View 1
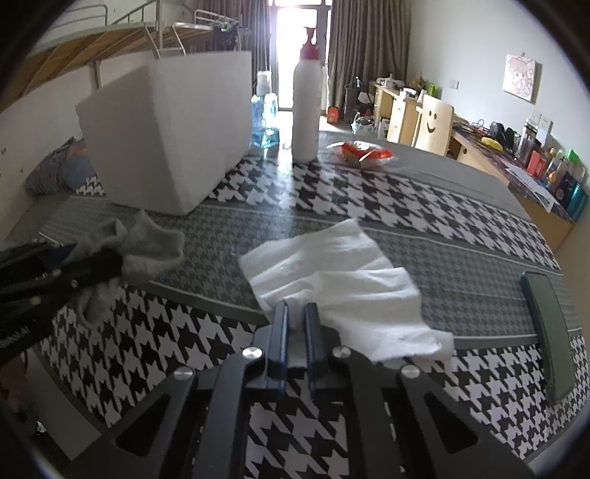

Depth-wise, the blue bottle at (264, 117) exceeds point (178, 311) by 164 mm.
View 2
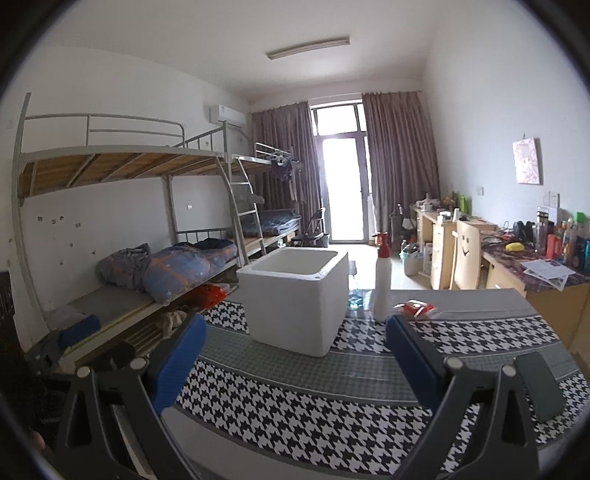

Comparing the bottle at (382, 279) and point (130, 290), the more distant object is point (130, 290).
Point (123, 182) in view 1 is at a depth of 198 mm.
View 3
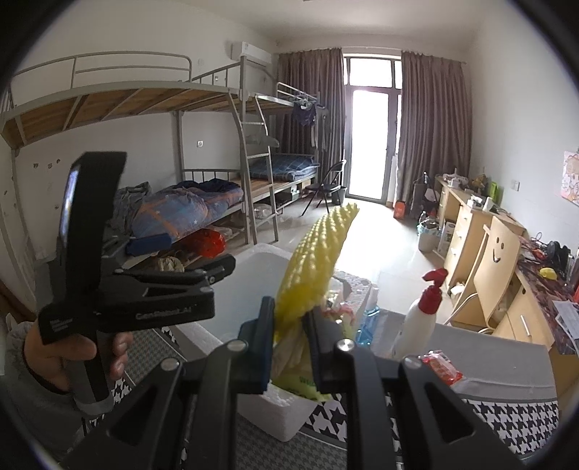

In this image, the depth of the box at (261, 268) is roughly 304 mm.
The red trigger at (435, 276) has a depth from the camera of 199 mm.
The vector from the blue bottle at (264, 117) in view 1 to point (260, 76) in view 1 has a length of 70 mm.
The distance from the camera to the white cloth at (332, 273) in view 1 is 151 mm.
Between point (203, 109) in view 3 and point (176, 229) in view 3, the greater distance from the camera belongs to point (203, 109) in view 3.
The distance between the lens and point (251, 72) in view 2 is 2741 mm.
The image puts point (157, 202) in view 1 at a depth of 207 mm.
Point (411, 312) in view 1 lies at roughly 132 mm from the camera.
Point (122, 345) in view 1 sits 120 mm from the camera.
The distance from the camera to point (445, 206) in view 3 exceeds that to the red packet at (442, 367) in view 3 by 1697 mm.
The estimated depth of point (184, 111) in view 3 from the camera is 2026 mm.
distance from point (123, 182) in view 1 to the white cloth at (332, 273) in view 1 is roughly 249 mm
